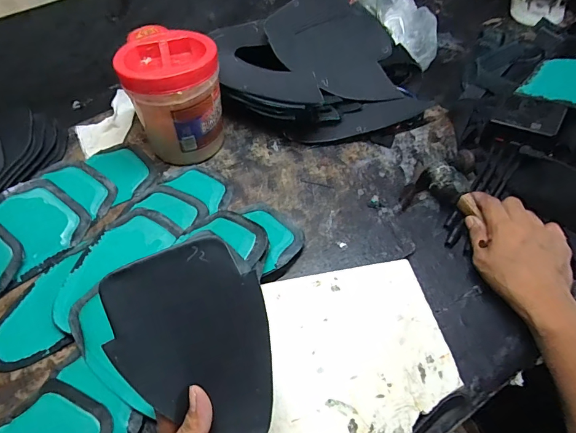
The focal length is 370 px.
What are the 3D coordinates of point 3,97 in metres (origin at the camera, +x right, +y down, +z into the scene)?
(-0.431, -0.180, 0.540)

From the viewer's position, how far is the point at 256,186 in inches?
19.74

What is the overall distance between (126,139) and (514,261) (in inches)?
20.48

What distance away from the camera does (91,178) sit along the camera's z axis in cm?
48.6

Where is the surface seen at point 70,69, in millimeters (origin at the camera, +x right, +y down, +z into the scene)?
(-344, -230, 572)

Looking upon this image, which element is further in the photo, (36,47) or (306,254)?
(36,47)

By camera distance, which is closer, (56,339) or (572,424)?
(572,424)

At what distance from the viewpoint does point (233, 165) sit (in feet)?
1.718

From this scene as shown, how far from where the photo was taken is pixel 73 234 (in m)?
0.450

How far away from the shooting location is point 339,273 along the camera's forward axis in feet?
1.327

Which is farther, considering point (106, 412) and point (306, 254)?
point (306, 254)

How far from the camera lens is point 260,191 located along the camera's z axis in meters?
0.497

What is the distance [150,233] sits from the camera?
1.425 ft

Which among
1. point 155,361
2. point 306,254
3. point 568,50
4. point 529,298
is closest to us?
point 155,361

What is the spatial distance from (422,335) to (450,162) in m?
0.225

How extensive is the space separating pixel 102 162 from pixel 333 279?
36.4cm

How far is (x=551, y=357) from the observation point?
347 millimetres

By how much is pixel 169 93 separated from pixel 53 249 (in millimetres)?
235

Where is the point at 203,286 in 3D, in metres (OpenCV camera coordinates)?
(-0.058, 0.048, 0.252)

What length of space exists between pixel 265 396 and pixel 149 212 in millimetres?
282

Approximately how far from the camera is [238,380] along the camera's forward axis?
26.4 cm

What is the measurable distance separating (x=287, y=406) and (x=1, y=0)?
0.600m

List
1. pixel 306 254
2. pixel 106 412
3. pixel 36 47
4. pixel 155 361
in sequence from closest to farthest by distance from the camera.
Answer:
pixel 155 361, pixel 106 412, pixel 306 254, pixel 36 47
